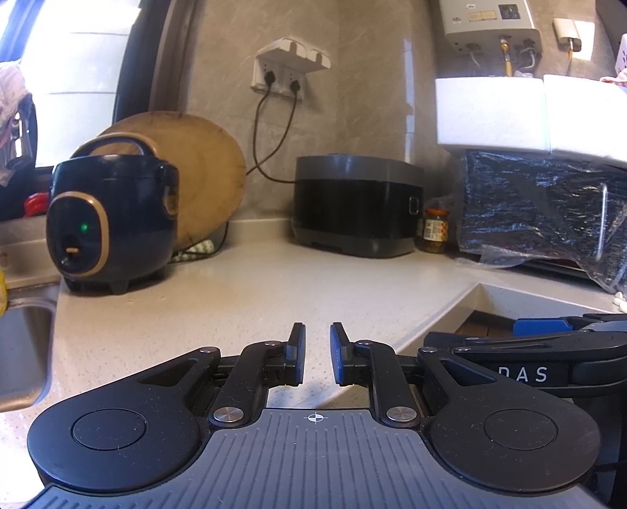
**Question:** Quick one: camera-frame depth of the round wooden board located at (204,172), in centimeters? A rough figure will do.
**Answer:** 57 centimeters

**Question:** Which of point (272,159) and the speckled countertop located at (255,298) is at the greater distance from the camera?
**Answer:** Point (272,159)

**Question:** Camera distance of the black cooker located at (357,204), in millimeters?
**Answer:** 618 millimeters

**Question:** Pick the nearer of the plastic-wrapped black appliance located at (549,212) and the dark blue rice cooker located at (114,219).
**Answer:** The dark blue rice cooker

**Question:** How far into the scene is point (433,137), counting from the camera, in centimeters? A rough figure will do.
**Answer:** 88 centimeters

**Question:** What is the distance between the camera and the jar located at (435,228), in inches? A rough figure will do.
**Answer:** 28 inches

